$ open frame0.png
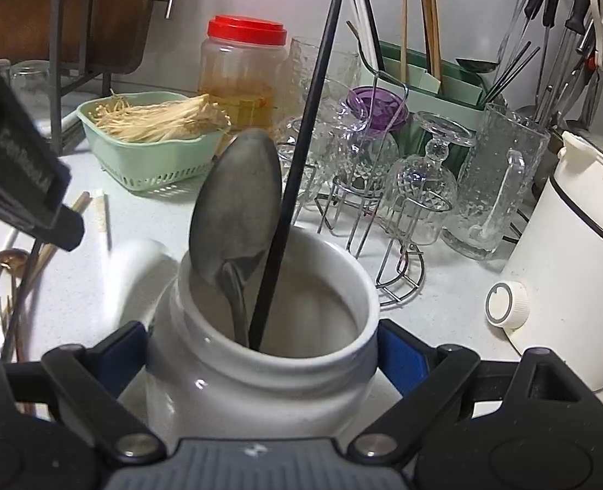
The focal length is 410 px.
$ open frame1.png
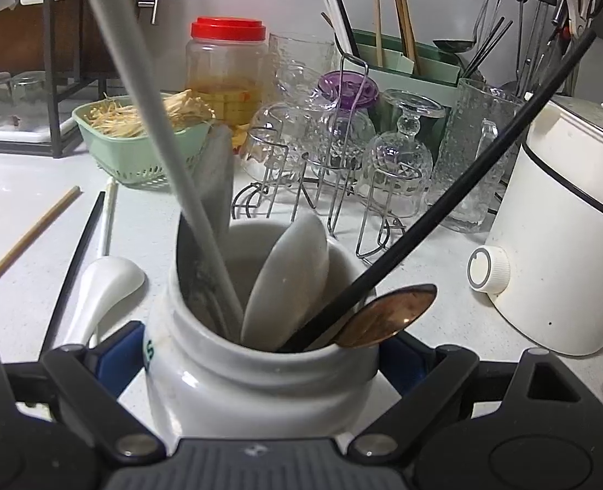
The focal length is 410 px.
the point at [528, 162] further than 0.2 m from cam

yes

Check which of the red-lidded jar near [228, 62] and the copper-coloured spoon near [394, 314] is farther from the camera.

the red-lidded jar

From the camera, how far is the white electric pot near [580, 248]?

approx. 0.252 m

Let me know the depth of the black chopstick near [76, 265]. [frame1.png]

approx. 0.286 m

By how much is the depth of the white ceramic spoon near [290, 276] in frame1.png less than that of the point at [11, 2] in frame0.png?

0.237 m

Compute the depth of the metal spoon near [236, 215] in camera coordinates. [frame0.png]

approx. 0.117 m

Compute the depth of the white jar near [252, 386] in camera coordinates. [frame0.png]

approx. 0.098 m

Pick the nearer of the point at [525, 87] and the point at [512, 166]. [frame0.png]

the point at [512, 166]

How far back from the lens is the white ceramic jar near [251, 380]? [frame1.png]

approx. 0.101 m

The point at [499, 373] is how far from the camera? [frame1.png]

approx. 0.085 m

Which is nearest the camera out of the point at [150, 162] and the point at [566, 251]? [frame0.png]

the point at [566, 251]

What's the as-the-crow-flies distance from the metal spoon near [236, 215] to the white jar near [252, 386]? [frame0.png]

approx. 0.049 m

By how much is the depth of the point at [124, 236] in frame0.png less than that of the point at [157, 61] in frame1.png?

0.202 m

